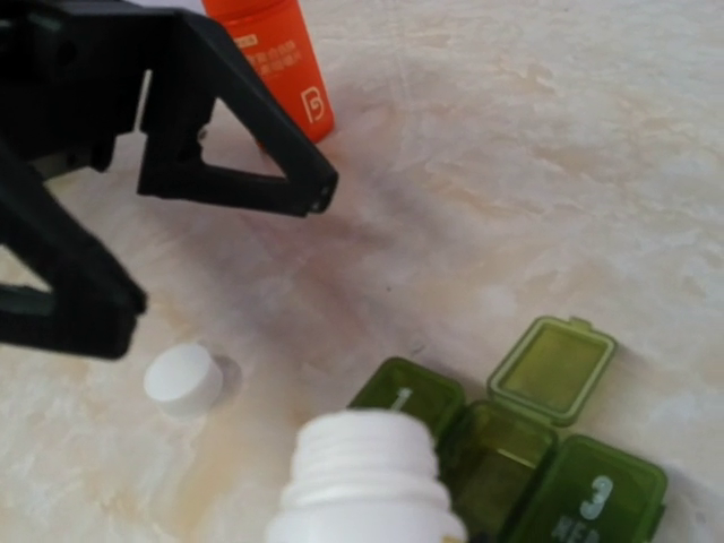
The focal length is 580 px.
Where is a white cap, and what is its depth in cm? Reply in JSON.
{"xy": [184, 379], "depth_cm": 21.0}
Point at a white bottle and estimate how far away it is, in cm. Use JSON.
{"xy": [363, 487], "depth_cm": 8.4}
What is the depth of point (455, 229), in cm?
25.5
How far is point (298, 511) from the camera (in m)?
0.085
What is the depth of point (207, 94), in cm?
19.1
